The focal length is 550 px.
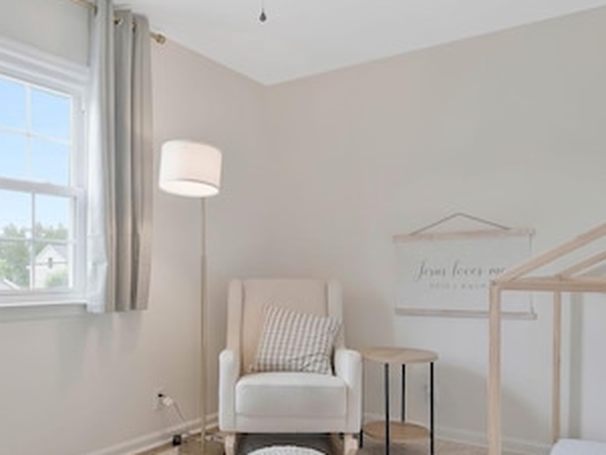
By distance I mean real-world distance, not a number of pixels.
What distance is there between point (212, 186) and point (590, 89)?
2078 mm

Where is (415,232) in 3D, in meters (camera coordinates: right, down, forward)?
(0.69, 0.05, 3.60)

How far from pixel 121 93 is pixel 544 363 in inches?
107

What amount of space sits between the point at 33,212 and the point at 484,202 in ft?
8.26

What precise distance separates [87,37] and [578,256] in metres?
2.84

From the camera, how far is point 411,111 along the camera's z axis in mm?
3698

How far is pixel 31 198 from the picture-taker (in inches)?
103

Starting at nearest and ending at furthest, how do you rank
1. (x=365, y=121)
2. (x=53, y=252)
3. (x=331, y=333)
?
1. (x=53, y=252)
2. (x=331, y=333)
3. (x=365, y=121)

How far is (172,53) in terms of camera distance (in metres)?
3.40

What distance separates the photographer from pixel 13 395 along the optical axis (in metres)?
2.37

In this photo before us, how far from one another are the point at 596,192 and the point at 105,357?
2761mm

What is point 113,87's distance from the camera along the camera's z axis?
288 centimetres

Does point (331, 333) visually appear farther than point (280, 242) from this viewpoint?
No

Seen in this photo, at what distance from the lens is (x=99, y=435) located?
2751 millimetres

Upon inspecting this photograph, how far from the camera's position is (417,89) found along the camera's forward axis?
3.68 meters

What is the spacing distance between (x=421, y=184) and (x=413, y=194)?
0.08 m

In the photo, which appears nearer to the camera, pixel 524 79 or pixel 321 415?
pixel 321 415

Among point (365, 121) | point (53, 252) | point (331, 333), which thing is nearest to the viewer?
point (53, 252)

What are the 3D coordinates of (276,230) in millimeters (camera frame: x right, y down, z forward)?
(-214, 36, 4147)

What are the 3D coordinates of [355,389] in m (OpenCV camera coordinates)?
(0.26, 0.86, 2.88)

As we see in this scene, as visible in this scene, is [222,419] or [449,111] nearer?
[222,419]

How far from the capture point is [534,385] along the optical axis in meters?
3.17

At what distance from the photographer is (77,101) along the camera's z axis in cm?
286
